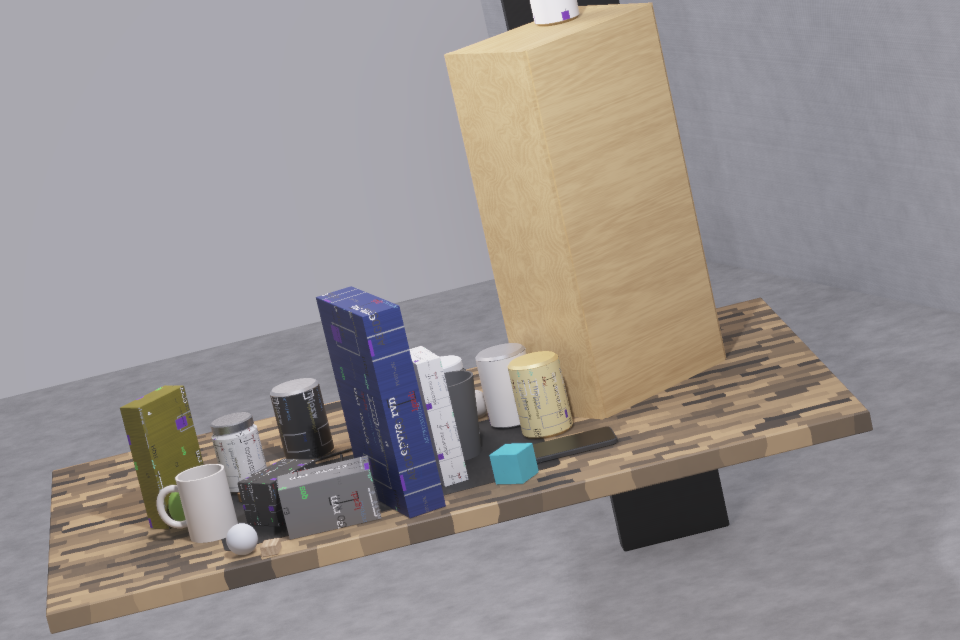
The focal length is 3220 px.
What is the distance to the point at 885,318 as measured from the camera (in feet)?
25.696

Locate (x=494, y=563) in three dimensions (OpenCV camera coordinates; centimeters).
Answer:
(3.0, 50.6, 668.2)

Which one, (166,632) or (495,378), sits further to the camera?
(166,632)

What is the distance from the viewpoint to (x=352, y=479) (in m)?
4.358

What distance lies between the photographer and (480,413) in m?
4.734

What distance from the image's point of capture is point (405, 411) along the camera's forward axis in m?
4.321

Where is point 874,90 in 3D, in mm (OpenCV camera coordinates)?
(953, -554, 7768)

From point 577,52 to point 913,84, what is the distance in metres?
3.201

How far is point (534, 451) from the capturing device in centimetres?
449.4

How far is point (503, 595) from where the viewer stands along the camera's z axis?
21.243 feet

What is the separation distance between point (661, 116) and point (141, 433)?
877mm

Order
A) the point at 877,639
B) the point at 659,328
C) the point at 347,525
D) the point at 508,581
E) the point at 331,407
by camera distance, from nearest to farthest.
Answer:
the point at 347,525 → the point at 659,328 → the point at 331,407 → the point at 877,639 → the point at 508,581

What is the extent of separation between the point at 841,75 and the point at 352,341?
3739 mm

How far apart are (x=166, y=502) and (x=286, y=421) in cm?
25.7

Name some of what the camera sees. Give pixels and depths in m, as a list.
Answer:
- cube (514, 463): 4.382 m
- box (160, 444): 4.533 m

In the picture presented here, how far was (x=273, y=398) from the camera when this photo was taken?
4714mm

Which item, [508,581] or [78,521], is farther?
[508,581]

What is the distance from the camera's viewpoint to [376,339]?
14.073 ft
